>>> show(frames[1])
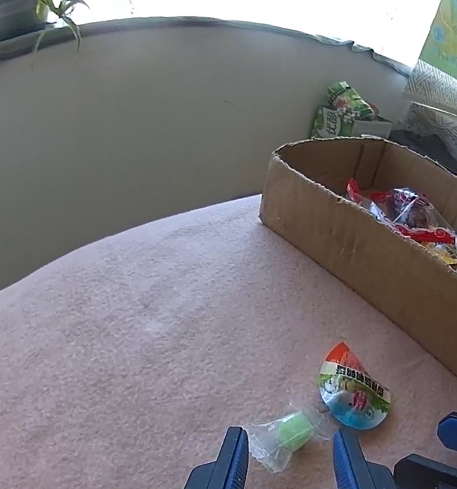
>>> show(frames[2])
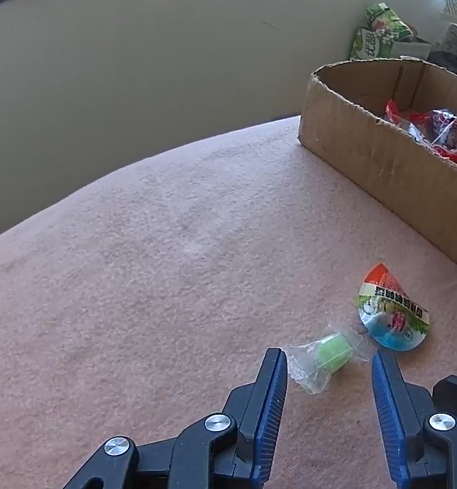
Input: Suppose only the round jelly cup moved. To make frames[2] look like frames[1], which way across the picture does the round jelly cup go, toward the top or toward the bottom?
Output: toward the bottom
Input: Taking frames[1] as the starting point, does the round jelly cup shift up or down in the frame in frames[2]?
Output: up
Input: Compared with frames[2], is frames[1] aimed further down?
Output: no
